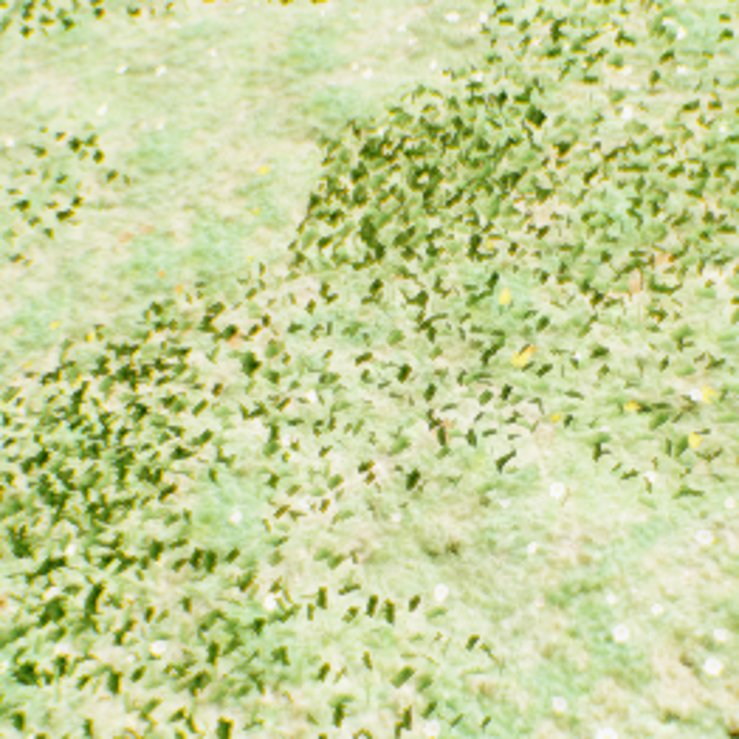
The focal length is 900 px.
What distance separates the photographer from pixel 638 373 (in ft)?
15.0

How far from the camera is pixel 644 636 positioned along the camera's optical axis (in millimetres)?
3804

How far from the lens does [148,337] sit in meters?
6.11

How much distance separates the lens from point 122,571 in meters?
5.10

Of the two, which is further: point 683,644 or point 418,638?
point 418,638

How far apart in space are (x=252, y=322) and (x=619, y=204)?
2.38m

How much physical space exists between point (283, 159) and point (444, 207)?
4.83 ft

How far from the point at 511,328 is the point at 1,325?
3.74m

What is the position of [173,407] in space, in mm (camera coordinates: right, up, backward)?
(-1127, -251, -5608)

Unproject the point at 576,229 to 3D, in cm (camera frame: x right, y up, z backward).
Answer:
(126, 82, -531)

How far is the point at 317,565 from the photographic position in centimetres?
466

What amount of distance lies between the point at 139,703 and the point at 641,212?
12.5 ft

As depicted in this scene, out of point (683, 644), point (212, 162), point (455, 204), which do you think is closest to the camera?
point (683, 644)

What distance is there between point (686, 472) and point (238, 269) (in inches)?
131

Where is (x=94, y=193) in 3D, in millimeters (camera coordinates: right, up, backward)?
(-2011, 1297, -7303)

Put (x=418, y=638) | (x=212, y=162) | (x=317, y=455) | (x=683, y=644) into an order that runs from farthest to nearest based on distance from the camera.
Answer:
1. (x=212, y=162)
2. (x=317, y=455)
3. (x=418, y=638)
4. (x=683, y=644)

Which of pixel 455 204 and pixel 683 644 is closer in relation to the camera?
pixel 683 644

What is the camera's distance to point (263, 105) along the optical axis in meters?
7.18

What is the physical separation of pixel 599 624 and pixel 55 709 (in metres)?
2.82

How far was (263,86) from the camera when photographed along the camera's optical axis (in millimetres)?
7331

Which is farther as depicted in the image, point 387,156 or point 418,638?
point 387,156

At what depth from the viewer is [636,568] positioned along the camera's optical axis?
400 centimetres

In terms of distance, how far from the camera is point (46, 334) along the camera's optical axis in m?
6.54
